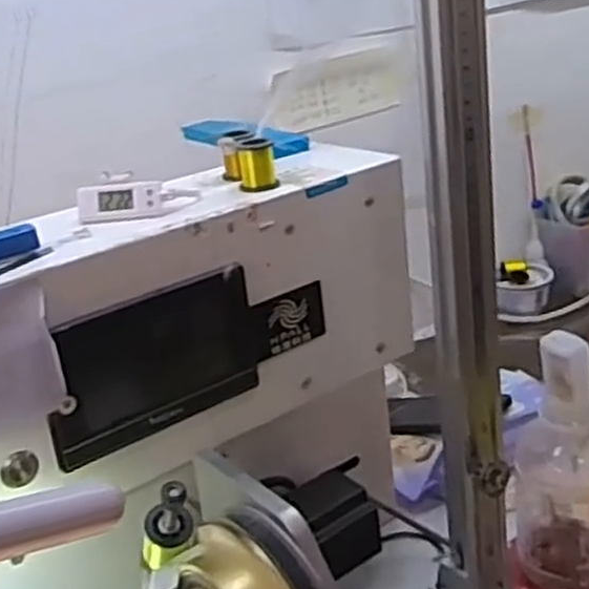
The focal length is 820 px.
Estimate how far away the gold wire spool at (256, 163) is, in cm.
53.7
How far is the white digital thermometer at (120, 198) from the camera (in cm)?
50.4
